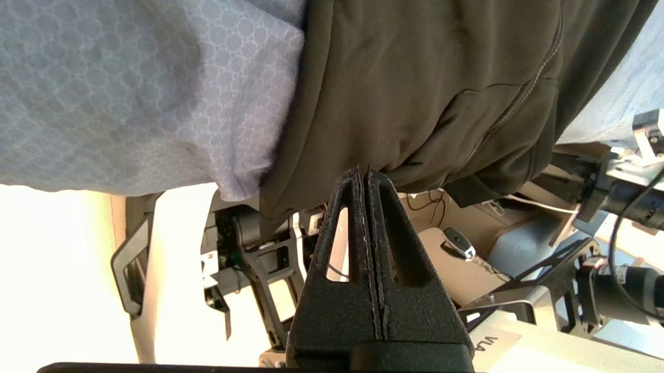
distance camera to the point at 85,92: 131 mm.
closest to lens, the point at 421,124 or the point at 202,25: The point at 202,25.
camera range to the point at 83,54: 125 mm.
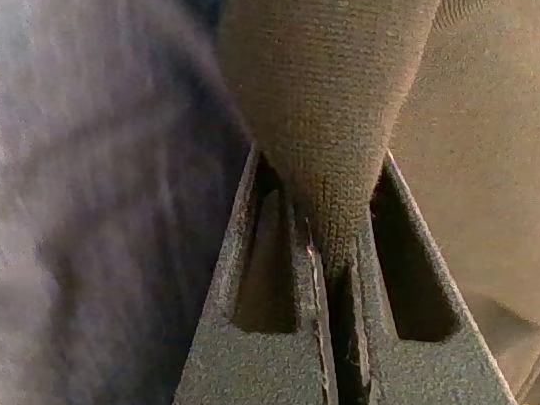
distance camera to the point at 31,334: 175 mm.
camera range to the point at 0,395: 172 mm.
